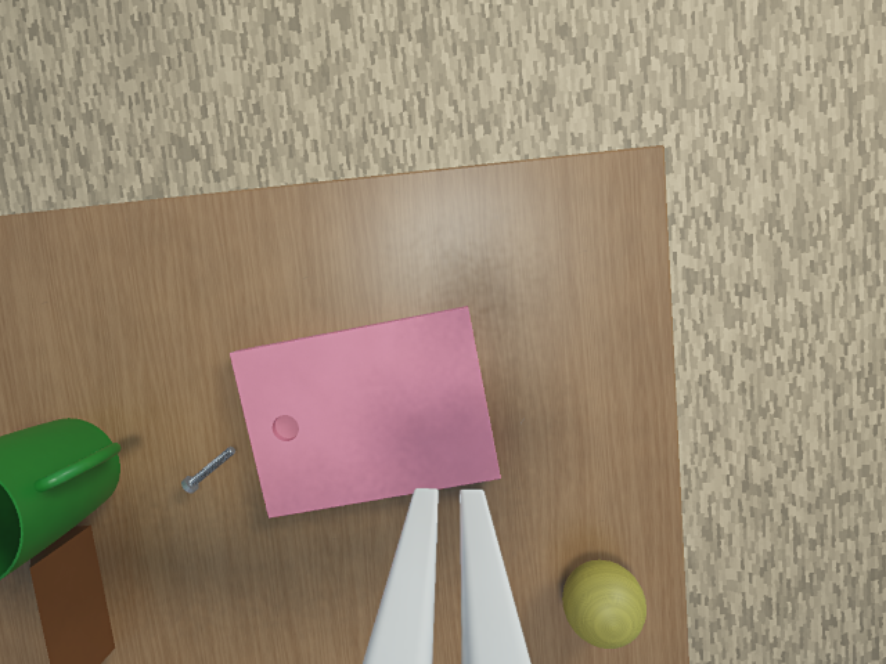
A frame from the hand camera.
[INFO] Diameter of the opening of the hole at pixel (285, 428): 0.9 in
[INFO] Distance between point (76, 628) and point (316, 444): 10.4 in
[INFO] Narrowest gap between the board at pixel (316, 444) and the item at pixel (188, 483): 0.8 in
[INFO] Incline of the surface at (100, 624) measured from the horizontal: 90 deg
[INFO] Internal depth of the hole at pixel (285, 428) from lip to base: 0.3 in
